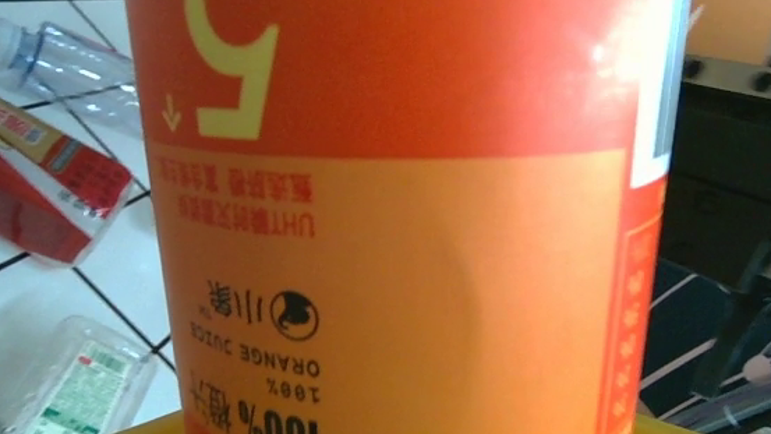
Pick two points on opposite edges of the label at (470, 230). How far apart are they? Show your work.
Actual span: about 5.1 cm
Edge pixels: (158, 230), (658, 230)
Span in pixels = 658 - 158 = 500 px
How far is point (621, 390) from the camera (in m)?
0.06
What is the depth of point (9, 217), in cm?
31.9
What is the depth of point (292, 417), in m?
0.05
